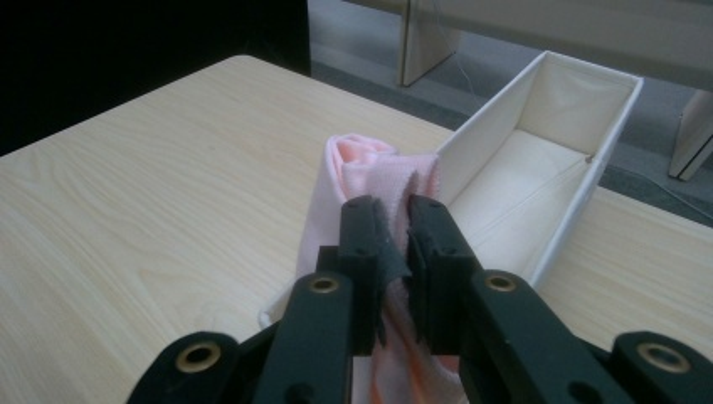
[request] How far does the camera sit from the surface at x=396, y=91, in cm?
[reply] Approximately 173.7 centimeters.
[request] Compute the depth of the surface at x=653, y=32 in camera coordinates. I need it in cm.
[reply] It's roughly 108.4 centimeters from the lens.
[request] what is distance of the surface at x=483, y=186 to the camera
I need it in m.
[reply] It's about 0.373 meters away.
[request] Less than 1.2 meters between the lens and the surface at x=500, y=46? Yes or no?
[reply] no
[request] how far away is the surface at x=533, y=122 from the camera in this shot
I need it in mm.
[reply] 422 millimeters, roughly.
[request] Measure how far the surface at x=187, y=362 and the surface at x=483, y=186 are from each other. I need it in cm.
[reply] About 35.6 centimeters apart.
